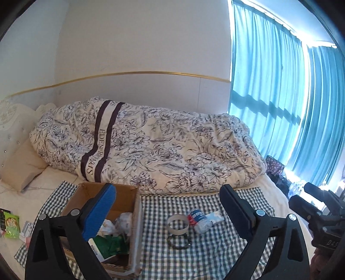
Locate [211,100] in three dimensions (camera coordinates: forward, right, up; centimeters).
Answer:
(120.6, 43.2, 47.0)

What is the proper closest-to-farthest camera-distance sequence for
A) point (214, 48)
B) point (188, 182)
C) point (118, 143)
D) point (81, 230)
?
1. point (81, 230)
2. point (188, 182)
3. point (118, 143)
4. point (214, 48)

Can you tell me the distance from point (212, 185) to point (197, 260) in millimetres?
345

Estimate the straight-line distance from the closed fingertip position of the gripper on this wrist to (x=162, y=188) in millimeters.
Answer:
446

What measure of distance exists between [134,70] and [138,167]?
37.94 inches

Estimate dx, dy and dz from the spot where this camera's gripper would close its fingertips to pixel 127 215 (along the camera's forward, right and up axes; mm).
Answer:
(202, -113, -157)

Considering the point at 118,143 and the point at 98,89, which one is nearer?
the point at 118,143

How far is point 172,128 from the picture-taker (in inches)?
31.67

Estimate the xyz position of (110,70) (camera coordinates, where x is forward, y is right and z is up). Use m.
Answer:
(1.066, -0.559, 0.772)

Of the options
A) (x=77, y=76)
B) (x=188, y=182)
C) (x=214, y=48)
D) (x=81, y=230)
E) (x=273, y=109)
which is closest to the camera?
(x=81, y=230)

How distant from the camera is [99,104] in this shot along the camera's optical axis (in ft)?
2.575

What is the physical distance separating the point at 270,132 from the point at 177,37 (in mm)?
1607

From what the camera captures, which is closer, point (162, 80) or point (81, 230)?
point (81, 230)

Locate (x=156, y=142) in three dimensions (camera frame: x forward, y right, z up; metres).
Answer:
(0.774, -0.062, 0.033)

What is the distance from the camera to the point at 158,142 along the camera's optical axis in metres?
0.769

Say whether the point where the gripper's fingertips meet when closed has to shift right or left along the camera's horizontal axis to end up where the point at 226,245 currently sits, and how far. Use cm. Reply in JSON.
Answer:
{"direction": "right", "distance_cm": 20.4}

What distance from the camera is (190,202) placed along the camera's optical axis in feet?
1.752

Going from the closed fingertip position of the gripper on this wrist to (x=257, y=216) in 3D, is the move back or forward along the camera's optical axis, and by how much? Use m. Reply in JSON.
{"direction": "back", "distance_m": 0.070}

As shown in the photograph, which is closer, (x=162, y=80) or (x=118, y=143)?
(x=118, y=143)

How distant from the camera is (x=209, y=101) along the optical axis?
47.69 inches

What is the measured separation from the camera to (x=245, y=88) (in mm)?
1193

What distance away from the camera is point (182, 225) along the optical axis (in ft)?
1.410

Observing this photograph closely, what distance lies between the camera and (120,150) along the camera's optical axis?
728mm

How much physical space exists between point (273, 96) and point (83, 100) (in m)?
2.255

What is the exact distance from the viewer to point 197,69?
108.0cm

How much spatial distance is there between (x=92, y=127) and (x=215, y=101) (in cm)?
111.0

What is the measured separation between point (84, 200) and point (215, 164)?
0.604m
